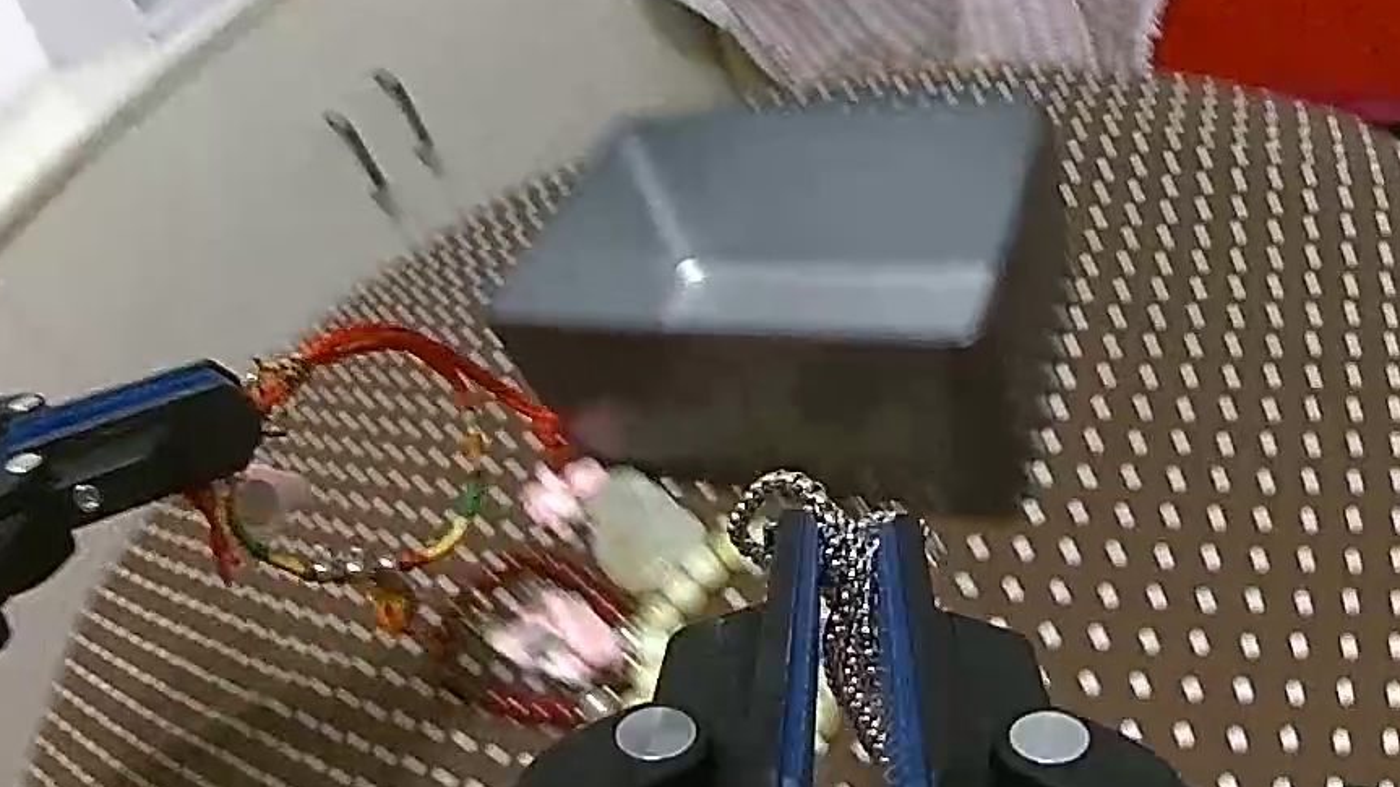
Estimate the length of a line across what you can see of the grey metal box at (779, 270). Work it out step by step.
Real span ~ 11.1 cm
Opposite edges: (752, 472), (802, 105)
Span in pixels = sqrt((802 - 752)**2 + (472 - 105)**2) = 370 px
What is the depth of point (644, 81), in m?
1.212
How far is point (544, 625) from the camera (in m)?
0.259
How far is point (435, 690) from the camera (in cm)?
25.5
